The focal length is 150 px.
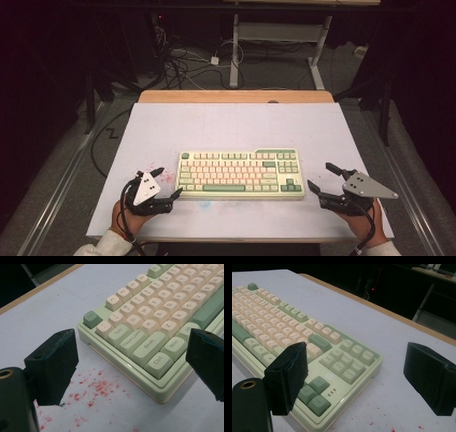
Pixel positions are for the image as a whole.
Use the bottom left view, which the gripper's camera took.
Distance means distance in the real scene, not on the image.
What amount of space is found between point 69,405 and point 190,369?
0.13 meters

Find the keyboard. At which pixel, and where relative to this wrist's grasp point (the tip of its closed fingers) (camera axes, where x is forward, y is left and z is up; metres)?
(158, 365), offset (0.022, -0.027, -0.020)

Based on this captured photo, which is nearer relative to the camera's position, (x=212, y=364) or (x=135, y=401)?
(x=212, y=364)

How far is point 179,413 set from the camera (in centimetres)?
12.6

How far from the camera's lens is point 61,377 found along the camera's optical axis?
0.09m

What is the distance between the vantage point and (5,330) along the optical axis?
12.18 inches

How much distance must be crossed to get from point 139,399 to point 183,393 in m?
0.04

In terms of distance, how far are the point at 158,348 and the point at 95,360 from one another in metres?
0.08

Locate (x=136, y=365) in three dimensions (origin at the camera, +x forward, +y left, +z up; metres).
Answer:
(0.142, -0.023, -0.017)

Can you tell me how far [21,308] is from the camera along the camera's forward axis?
0.35 m

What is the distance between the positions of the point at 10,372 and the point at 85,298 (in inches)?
9.89

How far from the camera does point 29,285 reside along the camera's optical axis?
1.49 meters

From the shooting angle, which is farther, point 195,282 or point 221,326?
point 195,282

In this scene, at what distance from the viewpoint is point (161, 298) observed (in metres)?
0.18

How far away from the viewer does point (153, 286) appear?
19.7 centimetres

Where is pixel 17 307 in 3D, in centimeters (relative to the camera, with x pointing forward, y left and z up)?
(36.7, 21.7, 9.4)

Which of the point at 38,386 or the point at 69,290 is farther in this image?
the point at 69,290

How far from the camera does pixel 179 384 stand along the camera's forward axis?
0.440 feet
